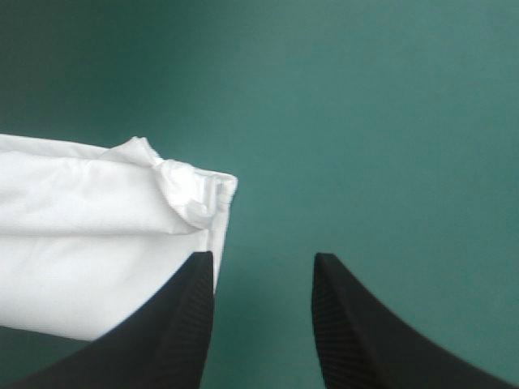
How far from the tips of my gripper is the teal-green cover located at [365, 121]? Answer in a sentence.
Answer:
Measured from the fingertips, the teal-green cover located at [365, 121] is 10.6 inches away.
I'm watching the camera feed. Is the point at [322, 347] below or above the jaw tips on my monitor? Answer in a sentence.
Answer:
The point at [322, 347] appears below the jaw tips in the camera image.
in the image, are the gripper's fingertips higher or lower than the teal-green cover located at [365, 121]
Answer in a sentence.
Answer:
The gripper's fingertips are lower in the image.
